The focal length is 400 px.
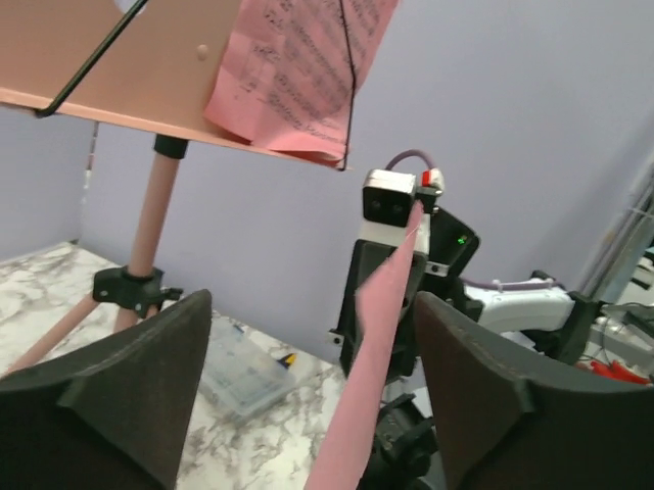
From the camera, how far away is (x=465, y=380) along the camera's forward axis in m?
0.093

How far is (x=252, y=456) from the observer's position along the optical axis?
1.872ft

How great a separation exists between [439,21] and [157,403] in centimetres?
76.6

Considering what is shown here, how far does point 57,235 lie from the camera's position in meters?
0.877

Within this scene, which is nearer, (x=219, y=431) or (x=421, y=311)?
(x=421, y=311)

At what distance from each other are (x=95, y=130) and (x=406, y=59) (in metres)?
0.673

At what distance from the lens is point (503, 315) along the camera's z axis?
486mm

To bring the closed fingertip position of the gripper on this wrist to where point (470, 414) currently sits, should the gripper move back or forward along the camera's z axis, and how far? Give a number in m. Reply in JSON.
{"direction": "back", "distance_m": 0.060}

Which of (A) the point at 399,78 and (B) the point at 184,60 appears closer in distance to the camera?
(B) the point at 184,60

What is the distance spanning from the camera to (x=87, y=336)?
660 millimetres

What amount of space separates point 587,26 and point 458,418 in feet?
2.583

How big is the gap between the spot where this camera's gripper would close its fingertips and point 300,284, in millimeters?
717

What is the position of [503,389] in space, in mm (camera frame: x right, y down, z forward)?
(32, 26, 73)

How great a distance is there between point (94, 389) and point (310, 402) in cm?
69.1

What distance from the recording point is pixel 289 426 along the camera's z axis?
25.58 inches

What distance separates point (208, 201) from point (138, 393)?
809 mm

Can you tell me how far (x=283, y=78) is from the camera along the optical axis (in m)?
0.317

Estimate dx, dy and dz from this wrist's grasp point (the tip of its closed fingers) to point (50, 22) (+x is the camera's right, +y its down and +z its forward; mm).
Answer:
(-113, -116, 21)

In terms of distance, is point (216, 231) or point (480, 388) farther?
point (216, 231)

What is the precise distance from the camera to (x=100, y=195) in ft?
2.976

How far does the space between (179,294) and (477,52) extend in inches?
25.03

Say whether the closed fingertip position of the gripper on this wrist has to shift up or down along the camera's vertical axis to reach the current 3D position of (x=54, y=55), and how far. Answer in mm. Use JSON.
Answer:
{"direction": "up", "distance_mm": 105}

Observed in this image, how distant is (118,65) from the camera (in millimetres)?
201

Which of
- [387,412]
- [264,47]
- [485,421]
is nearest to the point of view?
[485,421]

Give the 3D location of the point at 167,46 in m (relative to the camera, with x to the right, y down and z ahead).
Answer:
(-0.091, -0.114, 0.221)

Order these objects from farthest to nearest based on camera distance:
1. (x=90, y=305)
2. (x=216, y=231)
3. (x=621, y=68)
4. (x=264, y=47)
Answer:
(x=216, y=231), (x=621, y=68), (x=90, y=305), (x=264, y=47)

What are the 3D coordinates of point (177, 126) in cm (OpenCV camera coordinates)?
(-9.5, -7.7, 24.7)
